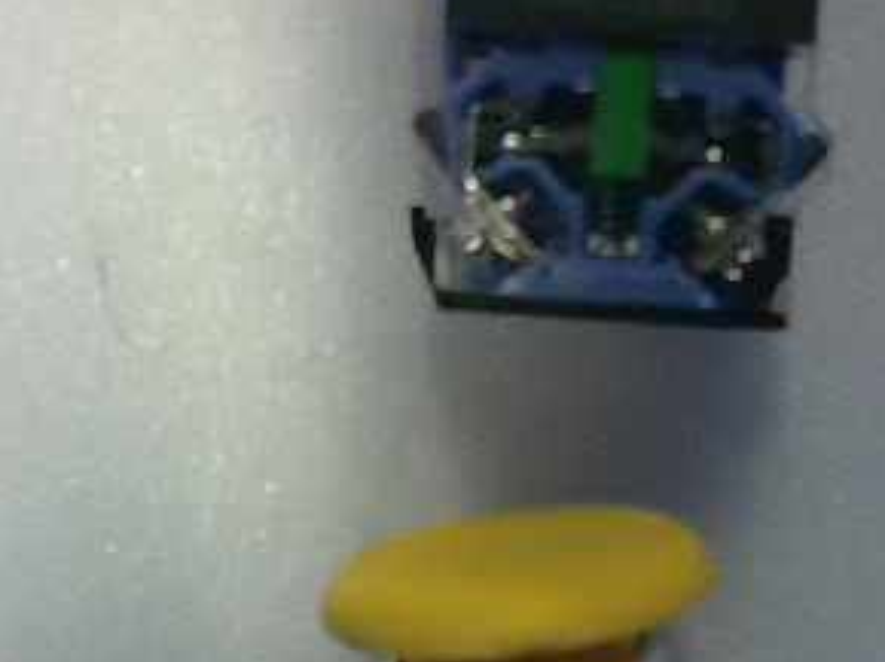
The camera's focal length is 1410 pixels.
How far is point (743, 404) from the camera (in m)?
0.161
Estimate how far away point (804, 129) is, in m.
0.127
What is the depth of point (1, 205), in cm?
15.5
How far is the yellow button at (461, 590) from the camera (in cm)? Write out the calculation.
Real size ≈ 3.9 cm
Endpoints: (323, 608), (708, 560)
Size in the image = sqrt((708 - 323)^2 + (608 - 560)^2) = 388 px
Depth = focal length * real size / size in the image = 1410 * 3.9 / 388 = 14.2 cm
